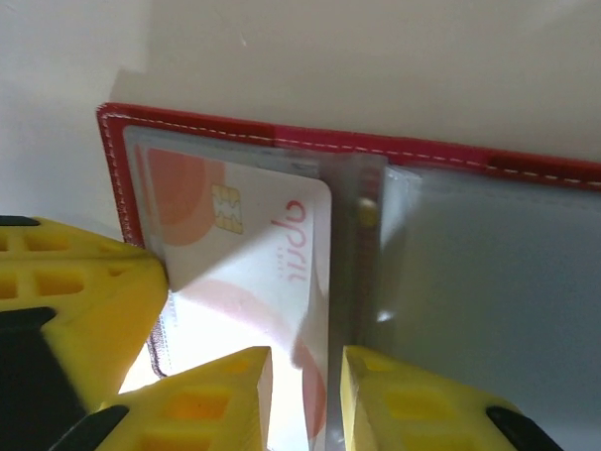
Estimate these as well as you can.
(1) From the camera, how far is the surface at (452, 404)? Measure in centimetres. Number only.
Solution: 6.5
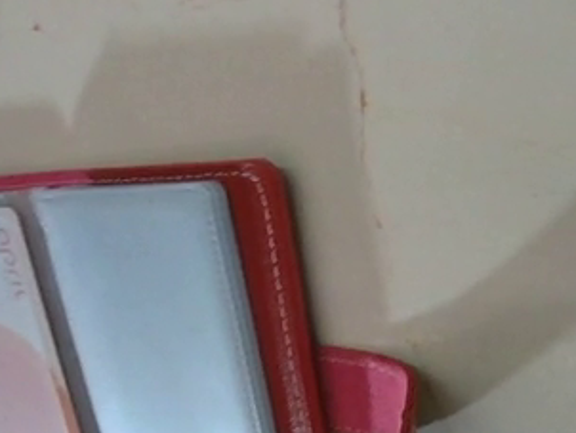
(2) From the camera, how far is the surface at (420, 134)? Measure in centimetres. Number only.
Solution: 13.3
